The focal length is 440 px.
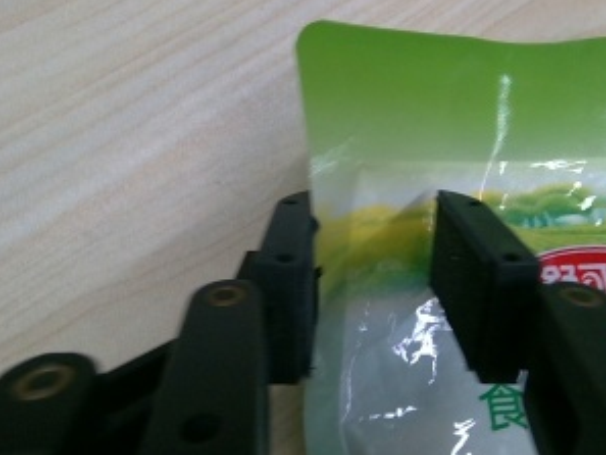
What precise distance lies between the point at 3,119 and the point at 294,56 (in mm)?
79

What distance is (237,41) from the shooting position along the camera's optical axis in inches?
5.06

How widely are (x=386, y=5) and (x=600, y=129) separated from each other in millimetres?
73

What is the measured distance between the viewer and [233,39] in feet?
0.422

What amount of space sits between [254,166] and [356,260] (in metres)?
0.041

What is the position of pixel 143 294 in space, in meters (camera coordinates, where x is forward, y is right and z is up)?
(0.119, -0.041, -0.017)

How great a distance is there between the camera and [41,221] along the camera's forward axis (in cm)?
12.0

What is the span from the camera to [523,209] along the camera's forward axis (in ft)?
0.369

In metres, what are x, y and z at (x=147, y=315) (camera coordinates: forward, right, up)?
(0.118, -0.040, -0.023)

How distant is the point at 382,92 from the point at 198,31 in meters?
0.055

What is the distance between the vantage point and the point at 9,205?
0.392 feet

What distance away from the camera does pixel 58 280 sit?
0.387 ft

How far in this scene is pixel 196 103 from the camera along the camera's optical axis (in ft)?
0.412

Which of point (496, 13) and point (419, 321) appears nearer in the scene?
point (419, 321)

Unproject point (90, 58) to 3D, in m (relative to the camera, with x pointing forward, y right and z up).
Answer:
(0.125, -0.057, 0.046)

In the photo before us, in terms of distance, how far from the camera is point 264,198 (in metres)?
0.122

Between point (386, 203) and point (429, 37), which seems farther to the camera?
point (429, 37)

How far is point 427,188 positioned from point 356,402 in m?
0.055

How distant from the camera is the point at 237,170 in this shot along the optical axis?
0.124 m

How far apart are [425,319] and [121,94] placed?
9.9 cm
